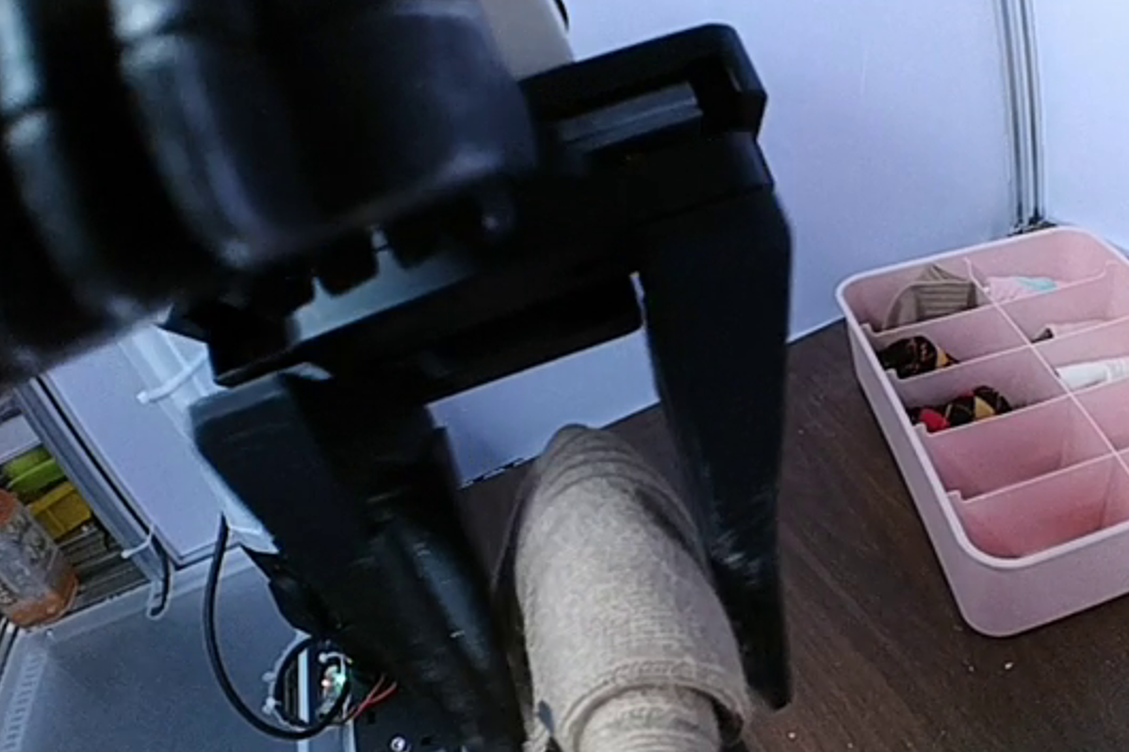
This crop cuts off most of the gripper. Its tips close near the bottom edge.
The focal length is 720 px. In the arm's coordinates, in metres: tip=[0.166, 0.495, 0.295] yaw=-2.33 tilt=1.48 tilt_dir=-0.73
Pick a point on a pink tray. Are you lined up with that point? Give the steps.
Pink tray: pixel (1059, 503)
Spot straight below the gripper: (648, 726)
Error right in the picture ≈ 0.189 m
Error up in the picture ≈ 0.218 m
Picture right, in the arm's axes = (cos(yaw), sin(yaw)) = (cos(-2.33), sin(-2.33)) = (-0.688, -0.725)
Picture up, in the arm's axes = (-sin(yaw), cos(yaw)) = (0.725, -0.688)
Move = error right · picture right + error up · picture up = 0.189 · (-0.688, -0.725) + 0.218 · (0.725, -0.688) = (0.028, -0.287) m
New position = tip + move = (0.166, 0.495) + (0.028, -0.287) = (0.194, 0.208) m
Distance to move = √(0.028² + (-0.287)²) = 0.288 m
Lined up (within 0.02 m)? 0.288 ≥ 0.02, so no
